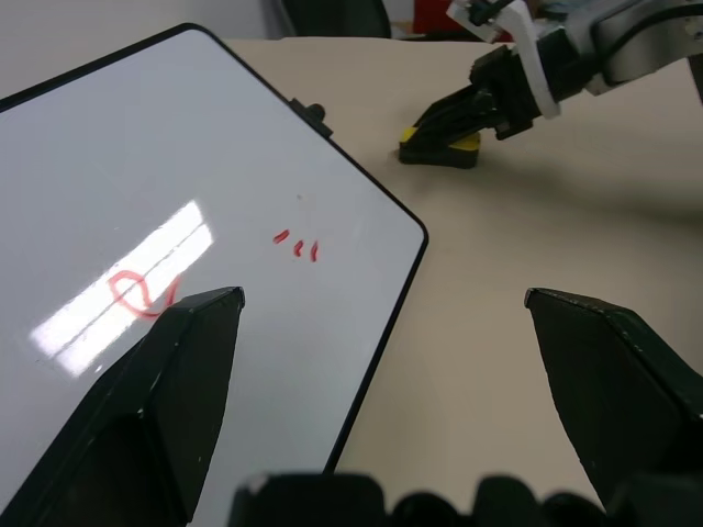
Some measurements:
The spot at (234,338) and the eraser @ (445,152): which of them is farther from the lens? eraser @ (445,152)
